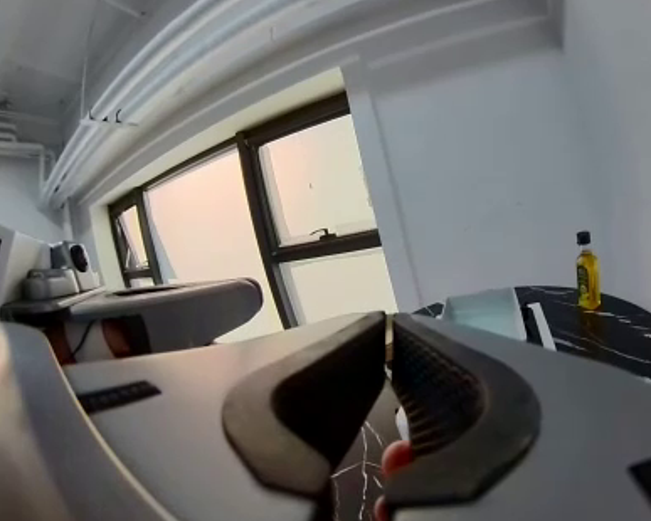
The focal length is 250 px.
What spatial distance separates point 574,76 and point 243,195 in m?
2.16

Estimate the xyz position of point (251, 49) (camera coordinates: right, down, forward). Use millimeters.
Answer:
(-456, -1043, 1058)

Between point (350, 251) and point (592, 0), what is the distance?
5.523 ft

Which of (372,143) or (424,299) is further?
(424,299)

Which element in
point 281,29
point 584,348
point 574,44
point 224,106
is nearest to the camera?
point 584,348

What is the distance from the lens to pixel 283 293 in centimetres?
194.7

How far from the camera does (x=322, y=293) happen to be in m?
1.84

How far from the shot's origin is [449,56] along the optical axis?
0.78 metres

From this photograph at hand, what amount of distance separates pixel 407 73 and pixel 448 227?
2.448ft

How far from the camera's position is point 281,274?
76.49 inches

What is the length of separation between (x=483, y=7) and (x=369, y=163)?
37.41 inches

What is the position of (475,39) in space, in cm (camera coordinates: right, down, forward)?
(61.2, -95.2, 70.0)

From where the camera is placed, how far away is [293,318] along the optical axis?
6.576ft

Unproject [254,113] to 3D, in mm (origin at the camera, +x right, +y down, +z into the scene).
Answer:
(-477, -866, 1422)

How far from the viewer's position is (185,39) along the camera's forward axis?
88.2cm

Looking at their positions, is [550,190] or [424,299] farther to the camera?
[424,299]

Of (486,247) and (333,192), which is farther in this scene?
(333,192)

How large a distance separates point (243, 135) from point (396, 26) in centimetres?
125.4

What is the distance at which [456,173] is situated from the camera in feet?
3.08

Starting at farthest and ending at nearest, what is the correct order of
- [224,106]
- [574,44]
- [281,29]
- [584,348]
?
1. [224,106]
2. [281,29]
3. [574,44]
4. [584,348]

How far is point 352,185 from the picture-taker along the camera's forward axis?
148.3 centimetres

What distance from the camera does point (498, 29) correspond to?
0.63m

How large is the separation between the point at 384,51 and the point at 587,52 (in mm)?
904
